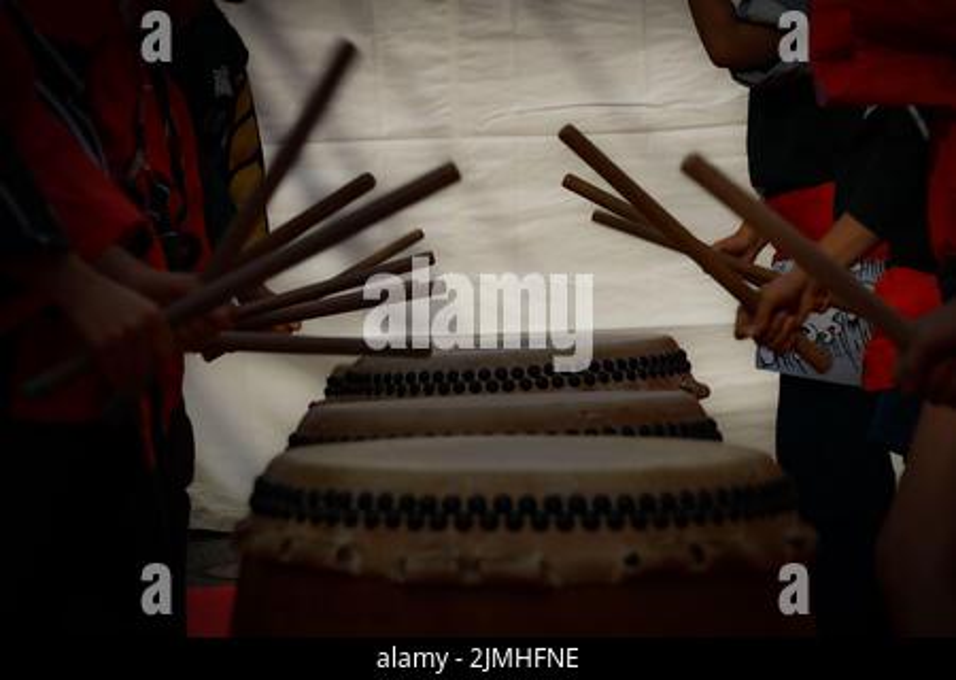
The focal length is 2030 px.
Operator: Does the drumstick at <275, 262> fall at a range of less than 1m from the camera? True or false?
Robot: false
Operator: Can you tell how far pixel <940, 362> is from the camera?
Robot: It's roughly 1.8m from the lens.
Operator: Roughly how far is the large taiko drum at <519, 540> from the drumstick at <275, 262> in the actual scene?
Robot: Somewhere around 0.3m.
Operator: Checking: how far is the large taiko drum at <519, 540> from my camera right now?
Robot: About 1.8m from the camera.
Operator: Along the optical axis, what's the offset from pixel <24, 113> to pixel <848, 79>?
Robot: 0.3m more distance.
